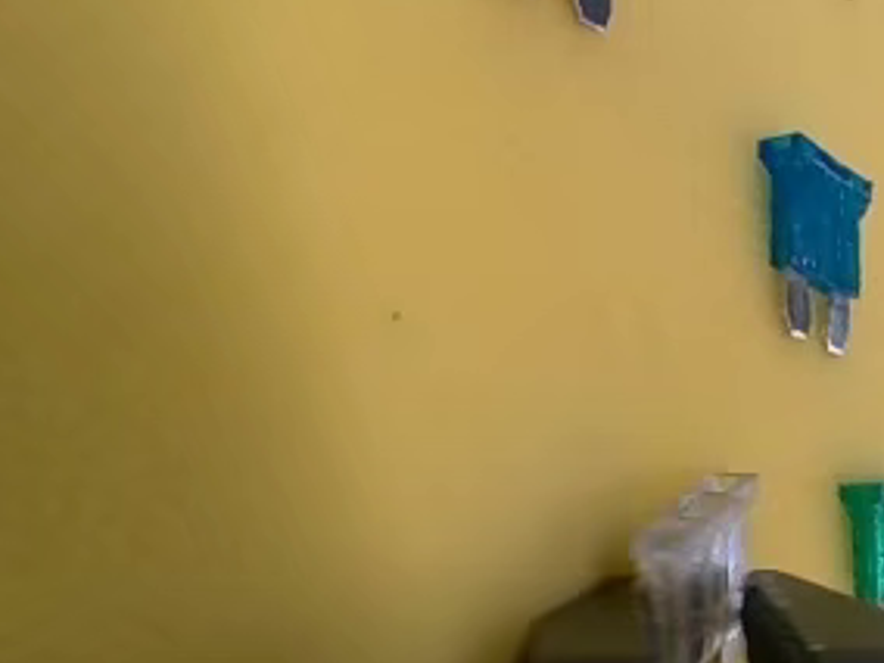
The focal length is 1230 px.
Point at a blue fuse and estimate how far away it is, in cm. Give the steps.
Pixel: (817, 194)
Endpoints: (813, 144), (838, 354)
Apparent size = √((838 - 813)² + (354 - 144)²) = 211 px
True size ≈ 2.3 cm
Distance from the camera = focal length · true size / apparent size = 1230 · 2.3 / 211 = 13.4 cm
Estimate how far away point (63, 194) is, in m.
0.062
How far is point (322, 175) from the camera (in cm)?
7.6
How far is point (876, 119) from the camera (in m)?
0.157
